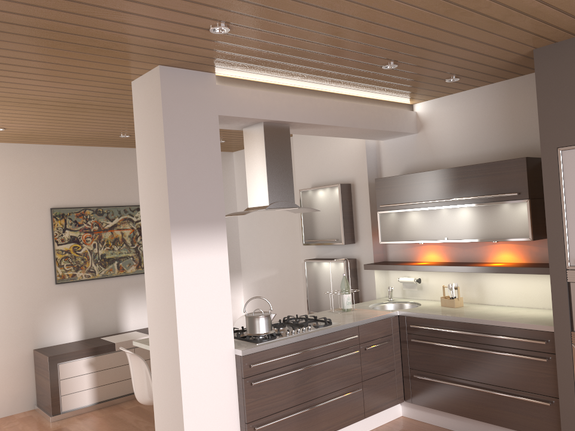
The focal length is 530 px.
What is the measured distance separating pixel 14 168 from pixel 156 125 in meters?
2.85

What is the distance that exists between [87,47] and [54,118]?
5.92 feet

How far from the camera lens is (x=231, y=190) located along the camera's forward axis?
23.1ft

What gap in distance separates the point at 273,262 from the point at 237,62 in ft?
11.8

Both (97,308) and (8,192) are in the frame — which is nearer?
(8,192)

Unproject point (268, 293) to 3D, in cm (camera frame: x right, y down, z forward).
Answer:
(-23, 98, 663)

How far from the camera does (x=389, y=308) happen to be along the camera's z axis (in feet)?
16.0

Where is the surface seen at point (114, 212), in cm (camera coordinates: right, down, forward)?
(-195, -4, 596)

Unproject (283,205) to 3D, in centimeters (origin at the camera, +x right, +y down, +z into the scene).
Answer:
(-3, -8, 385)

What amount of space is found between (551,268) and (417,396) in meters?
1.57

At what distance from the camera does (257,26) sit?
106 inches

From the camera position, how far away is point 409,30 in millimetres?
2914

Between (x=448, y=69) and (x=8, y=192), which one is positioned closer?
(x=448, y=69)

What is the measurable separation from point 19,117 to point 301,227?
2973 mm

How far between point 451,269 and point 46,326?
405 cm

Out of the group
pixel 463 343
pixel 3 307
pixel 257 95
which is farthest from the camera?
pixel 3 307

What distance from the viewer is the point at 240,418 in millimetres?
3405

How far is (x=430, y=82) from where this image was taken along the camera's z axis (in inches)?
161

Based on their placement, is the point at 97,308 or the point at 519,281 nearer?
the point at 519,281

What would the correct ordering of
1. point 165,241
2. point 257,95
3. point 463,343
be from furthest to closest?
point 463,343, point 257,95, point 165,241

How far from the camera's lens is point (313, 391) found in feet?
12.3

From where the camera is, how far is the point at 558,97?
10.9ft

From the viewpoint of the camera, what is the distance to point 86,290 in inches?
226
